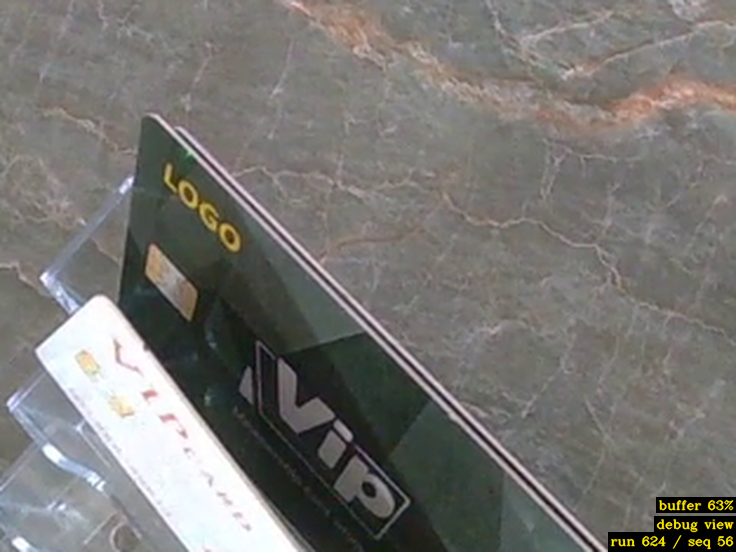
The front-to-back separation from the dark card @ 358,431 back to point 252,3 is 12.3 cm.
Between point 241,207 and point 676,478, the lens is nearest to point 241,207.
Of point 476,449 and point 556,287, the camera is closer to point 476,449.
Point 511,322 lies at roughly 21.5 cm from the camera.
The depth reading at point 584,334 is 21.2 cm.
